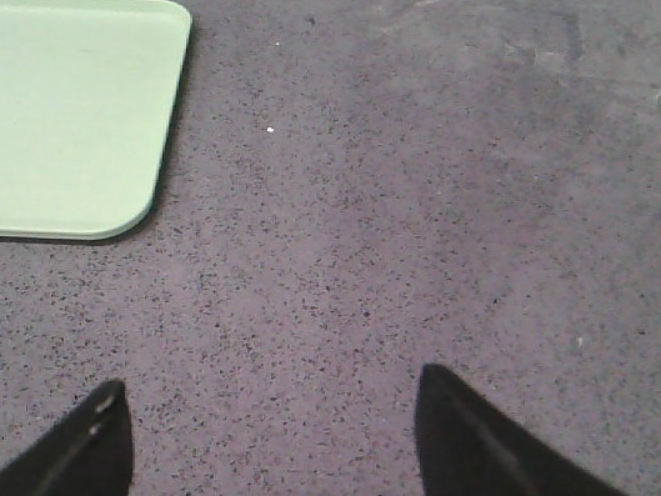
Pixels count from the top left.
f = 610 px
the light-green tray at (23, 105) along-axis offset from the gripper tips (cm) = 35.6
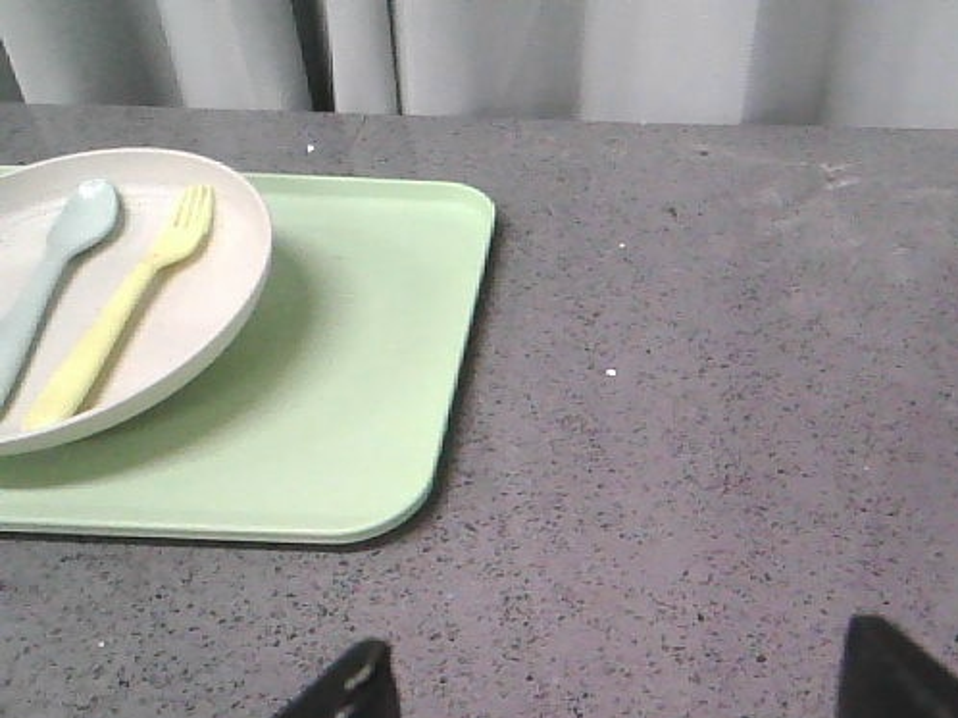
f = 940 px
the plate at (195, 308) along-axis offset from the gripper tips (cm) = 37.3
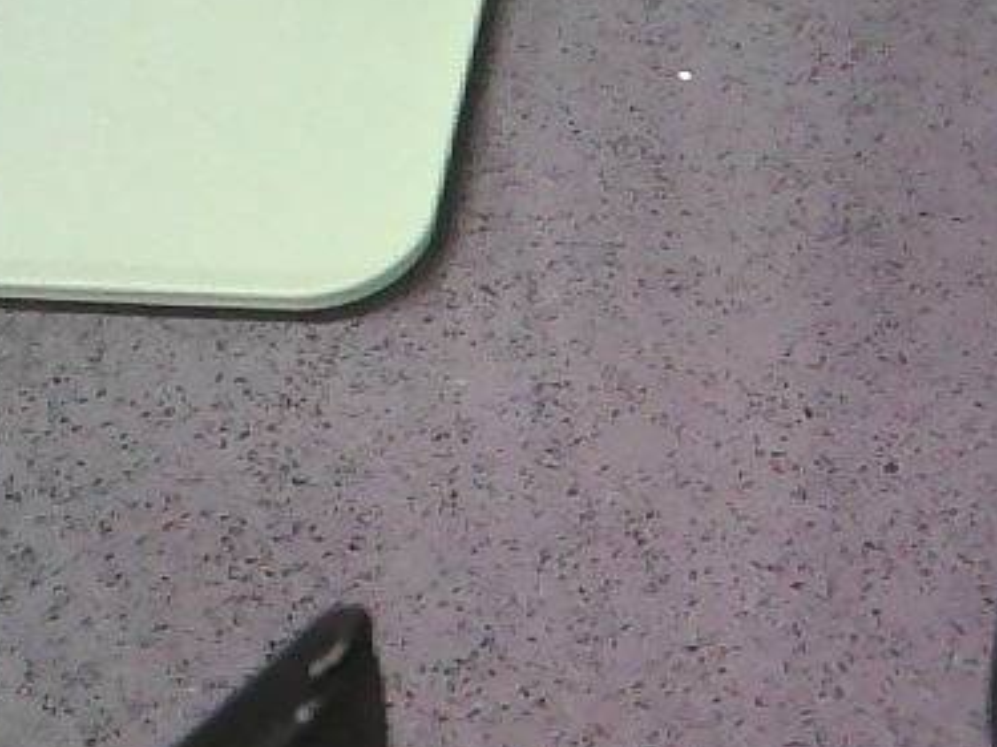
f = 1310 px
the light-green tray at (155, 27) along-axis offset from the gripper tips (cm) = 35.5
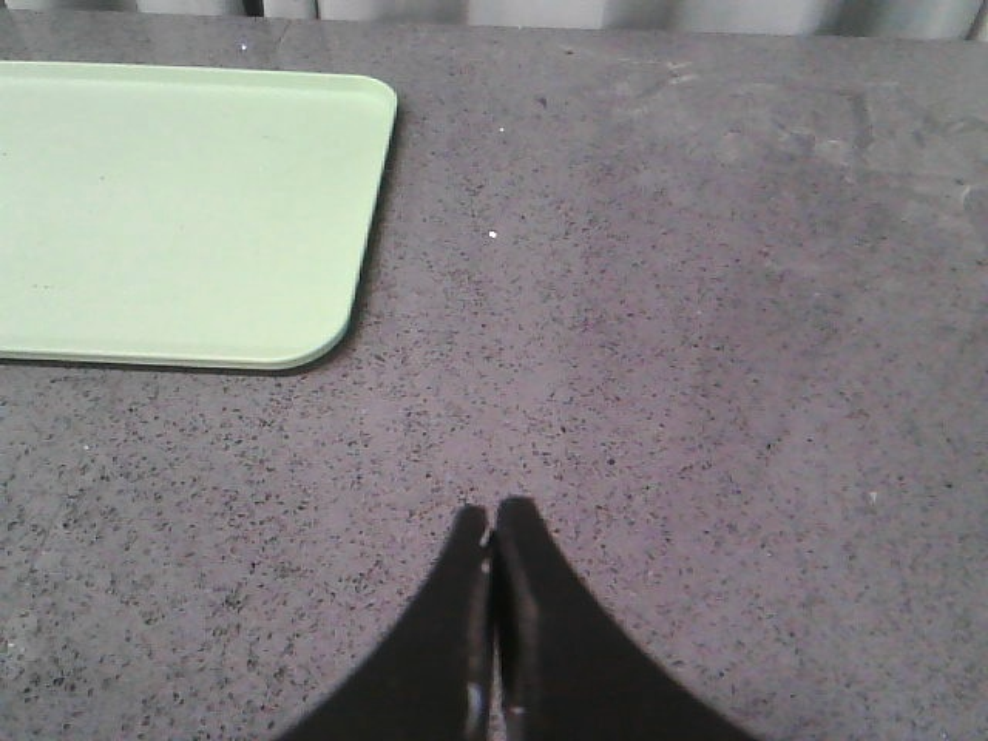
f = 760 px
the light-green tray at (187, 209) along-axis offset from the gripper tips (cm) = 35.2
